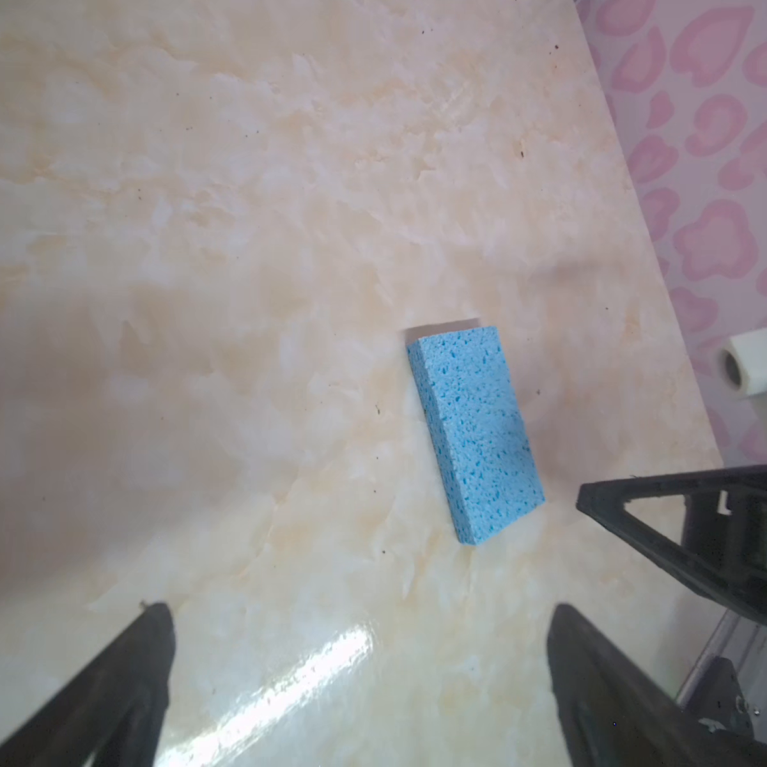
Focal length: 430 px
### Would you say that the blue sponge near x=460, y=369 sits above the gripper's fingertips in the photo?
Yes.

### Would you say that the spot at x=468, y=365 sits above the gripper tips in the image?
Yes.

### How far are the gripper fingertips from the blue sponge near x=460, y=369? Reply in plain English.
Close to 7.9 inches.

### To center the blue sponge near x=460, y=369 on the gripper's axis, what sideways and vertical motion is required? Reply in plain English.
Move the gripper 2.7 inches right and 1.1 inches down.

